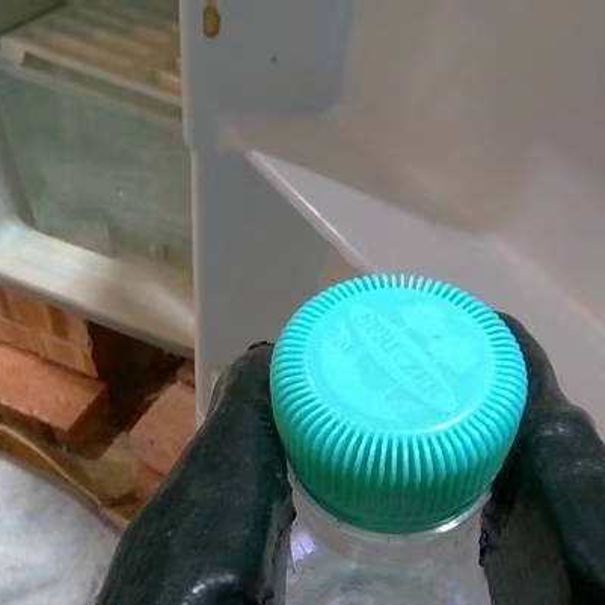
the teal ribbed cap_width (inches): 1
